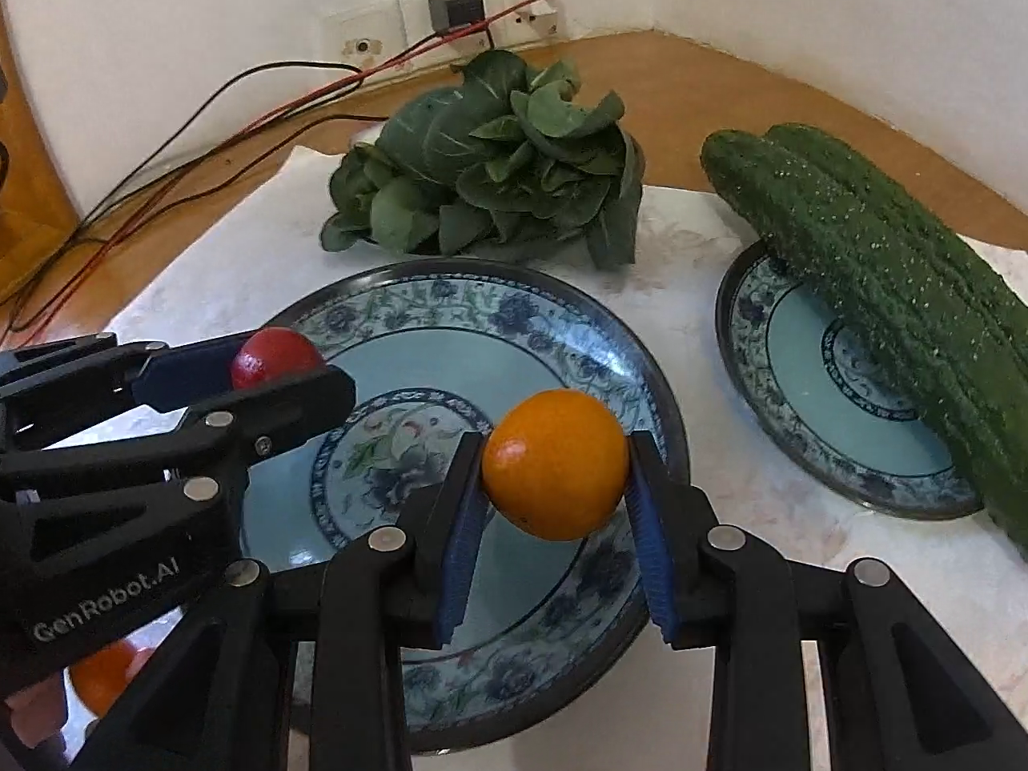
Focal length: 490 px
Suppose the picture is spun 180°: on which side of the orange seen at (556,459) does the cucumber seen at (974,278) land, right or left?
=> Left.
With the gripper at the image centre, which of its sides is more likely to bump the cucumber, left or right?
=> Right.
